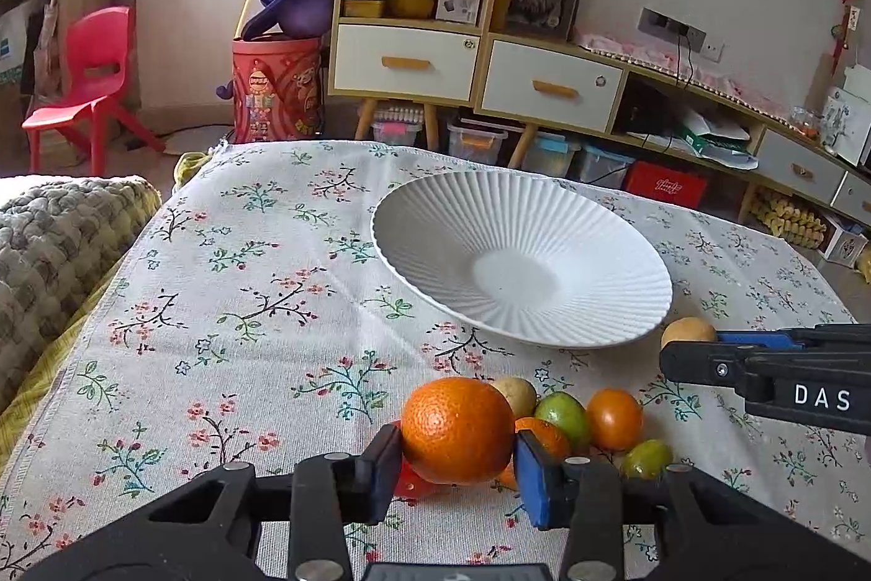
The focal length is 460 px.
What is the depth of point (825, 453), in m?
0.256
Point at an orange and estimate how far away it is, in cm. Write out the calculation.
Pixel: (458, 423)
Edges: (401, 430), (514, 430)
Apparent span = 514 − 401 = 113 px
Actual span ≈ 3.6 cm
Distance = focal length × actual span ÷ apparent span = 460 × 3.6 ÷ 113 = 14.7 cm
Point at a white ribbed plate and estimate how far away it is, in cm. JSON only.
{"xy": [524, 258], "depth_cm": 35.3}
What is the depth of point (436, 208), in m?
0.346
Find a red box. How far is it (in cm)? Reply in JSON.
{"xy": [648, 179], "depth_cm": 131.4}
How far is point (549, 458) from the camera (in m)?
0.116
